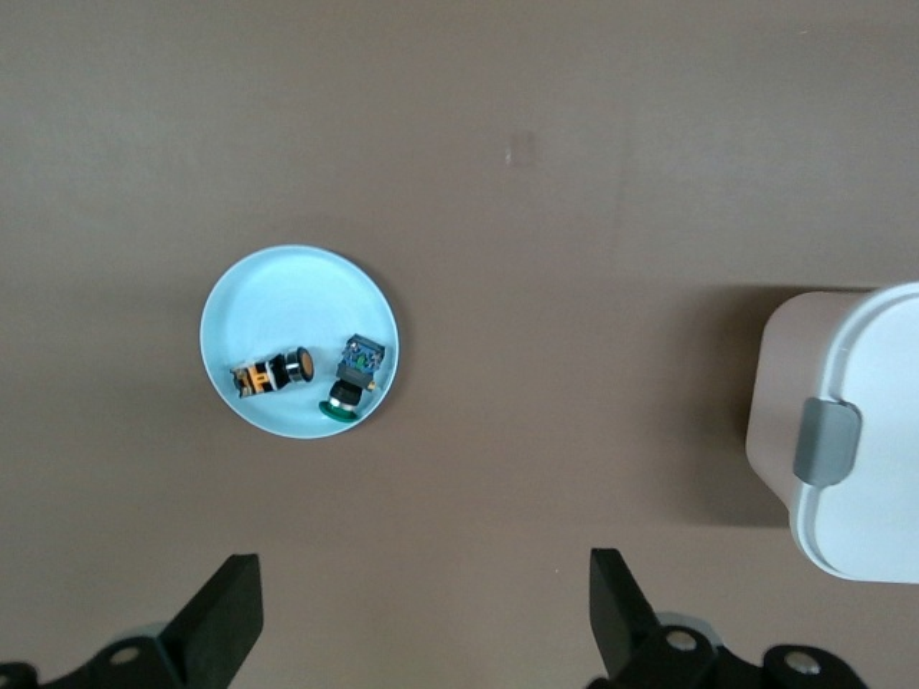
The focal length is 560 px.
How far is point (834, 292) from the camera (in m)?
0.526
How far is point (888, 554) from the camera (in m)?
0.421
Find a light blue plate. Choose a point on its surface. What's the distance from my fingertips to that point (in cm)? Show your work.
Where the fingertips would meet: pixel (429, 560), depth ≈ 16.4 cm
Light blue plate: pixel (289, 297), depth ≈ 52.7 cm
Forward = object depth - fingertip depth = 52.7 - 16.4 = 36.3 cm
Right of the fingertips ≈ -15.5 cm
Down from the fingertips ≈ -11.2 cm
Straight-line distance = √(forward² + right² + down²) = √(36.3² + (-15.5)² + (-11.2)²) = 41.0 cm
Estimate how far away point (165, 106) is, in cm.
48.6
